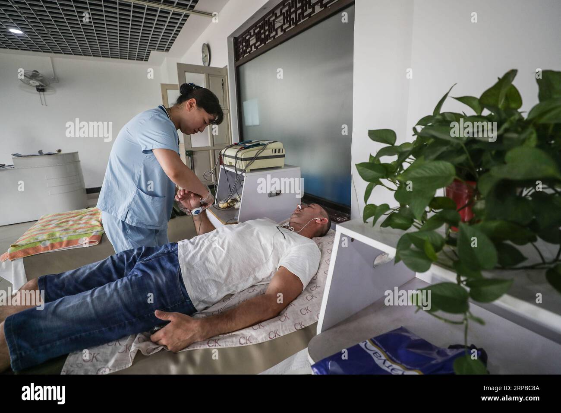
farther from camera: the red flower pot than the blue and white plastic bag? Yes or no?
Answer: No.
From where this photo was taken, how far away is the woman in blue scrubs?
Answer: Approximately 6.2 feet.
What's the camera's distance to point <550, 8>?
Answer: Approximately 3.3 feet.
